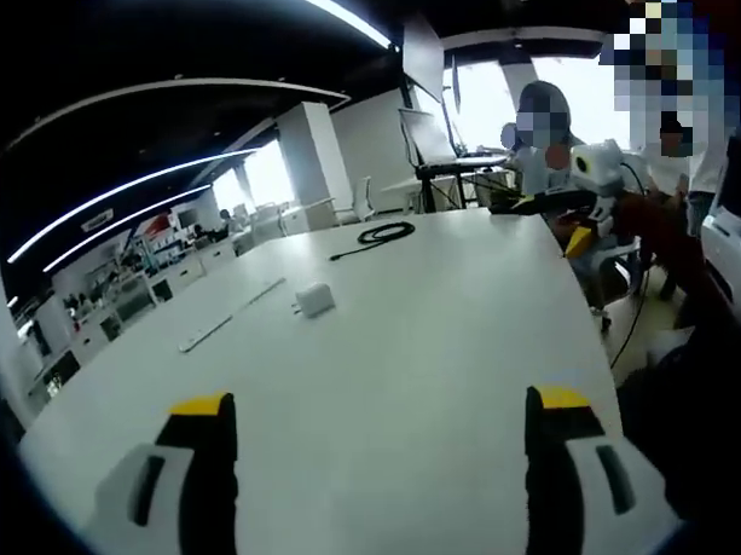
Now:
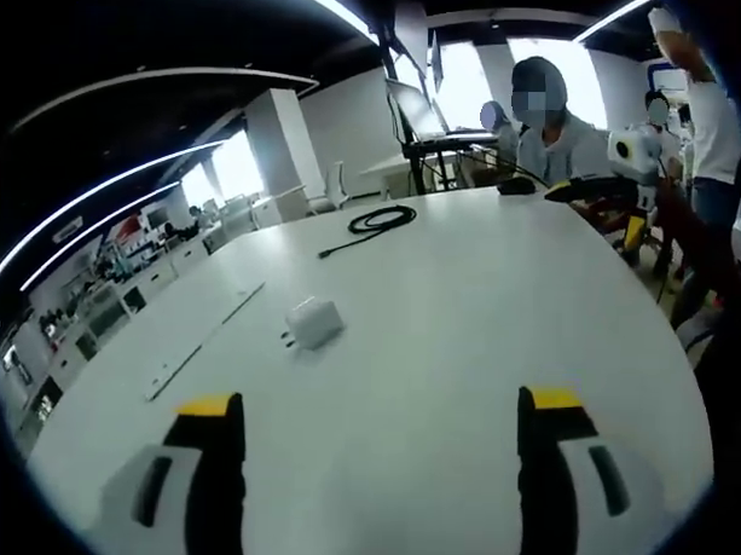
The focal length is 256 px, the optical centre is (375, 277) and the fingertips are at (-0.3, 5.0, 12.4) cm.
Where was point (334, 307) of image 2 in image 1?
[331, 290]
